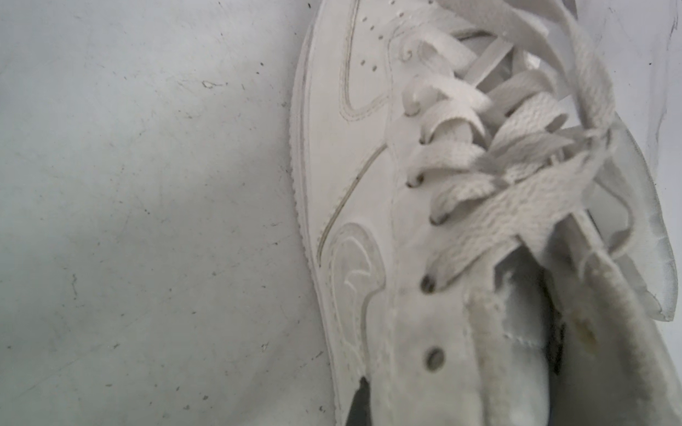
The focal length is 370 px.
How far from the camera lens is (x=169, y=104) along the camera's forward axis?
153 mm

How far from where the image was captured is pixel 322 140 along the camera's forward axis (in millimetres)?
130

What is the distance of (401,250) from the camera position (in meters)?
0.079

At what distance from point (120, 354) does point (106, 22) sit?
0.116 metres

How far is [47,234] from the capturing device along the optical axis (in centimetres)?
13.1

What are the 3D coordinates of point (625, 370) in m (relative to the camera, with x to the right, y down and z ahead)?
(0.057, 0.029, 0.069)

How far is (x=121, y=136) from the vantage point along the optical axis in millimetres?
145

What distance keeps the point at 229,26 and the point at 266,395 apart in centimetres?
14.7

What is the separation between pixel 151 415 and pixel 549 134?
146 millimetres

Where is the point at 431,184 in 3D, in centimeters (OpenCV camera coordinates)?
(2.1, -0.6, 8.3)

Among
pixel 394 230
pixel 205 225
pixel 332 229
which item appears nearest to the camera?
pixel 394 230

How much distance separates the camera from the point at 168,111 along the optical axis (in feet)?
0.499

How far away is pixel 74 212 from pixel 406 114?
0.381 ft

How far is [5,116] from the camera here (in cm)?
13.3

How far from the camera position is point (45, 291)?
129 mm

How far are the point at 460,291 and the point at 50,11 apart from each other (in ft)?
0.559

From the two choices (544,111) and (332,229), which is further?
(332,229)

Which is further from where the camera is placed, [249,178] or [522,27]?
[249,178]

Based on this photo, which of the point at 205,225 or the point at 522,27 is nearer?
the point at 522,27

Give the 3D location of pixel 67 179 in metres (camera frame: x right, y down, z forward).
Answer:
(-0.092, -0.011, 0.136)

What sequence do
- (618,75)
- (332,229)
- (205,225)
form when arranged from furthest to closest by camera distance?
(618,75), (205,225), (332,229)

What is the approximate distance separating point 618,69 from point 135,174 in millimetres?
379

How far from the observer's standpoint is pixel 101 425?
12.8 centimetres
